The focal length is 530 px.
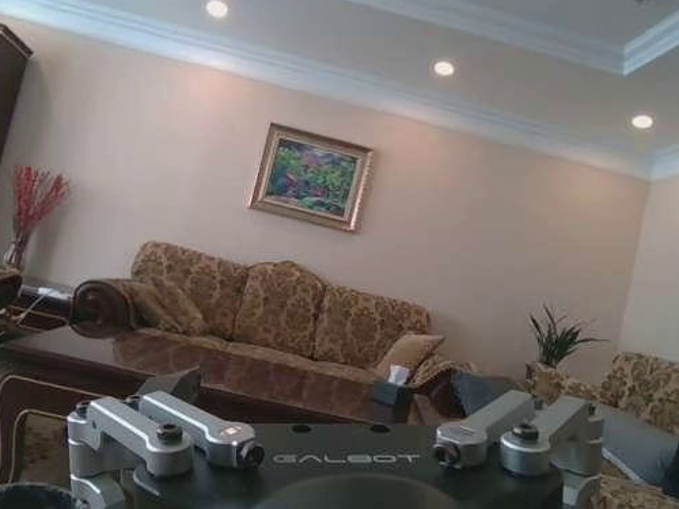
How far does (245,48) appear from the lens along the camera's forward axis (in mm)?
3836

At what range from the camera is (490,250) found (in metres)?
4.066

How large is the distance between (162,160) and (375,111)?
1.604 m

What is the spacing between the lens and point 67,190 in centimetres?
360.5

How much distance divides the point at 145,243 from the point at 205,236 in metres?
0.449

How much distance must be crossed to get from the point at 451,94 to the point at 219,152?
1761 millimetres

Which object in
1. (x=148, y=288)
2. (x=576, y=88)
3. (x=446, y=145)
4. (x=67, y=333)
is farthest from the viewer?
(x=446, y=145)

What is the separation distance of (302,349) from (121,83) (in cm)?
229.4

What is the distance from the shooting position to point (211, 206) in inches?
148.63

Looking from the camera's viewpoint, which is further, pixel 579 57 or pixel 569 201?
pixel 569 201

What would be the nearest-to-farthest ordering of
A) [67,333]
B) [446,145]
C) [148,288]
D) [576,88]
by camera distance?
[67,333] < [148,288] < [576,88] < [446,145]

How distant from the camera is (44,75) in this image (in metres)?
3.641

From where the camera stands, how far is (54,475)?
1.855 meters

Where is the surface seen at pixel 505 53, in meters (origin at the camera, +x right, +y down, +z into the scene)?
(0.987, -1.200, 3.237)

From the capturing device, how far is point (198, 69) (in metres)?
3.812

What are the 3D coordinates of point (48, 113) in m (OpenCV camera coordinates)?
(-2.073, -1.008, 3.632)

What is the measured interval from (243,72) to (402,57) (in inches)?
45.56

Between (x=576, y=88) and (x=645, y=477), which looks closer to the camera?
(x=645, y=477)

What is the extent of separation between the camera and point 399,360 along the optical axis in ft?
10.724

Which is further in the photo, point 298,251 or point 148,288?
point 298,251

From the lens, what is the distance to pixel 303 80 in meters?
3.918

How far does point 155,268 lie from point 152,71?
147.5cm

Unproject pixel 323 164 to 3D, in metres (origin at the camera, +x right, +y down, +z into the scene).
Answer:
(-0.120, -0.656, 3.896)
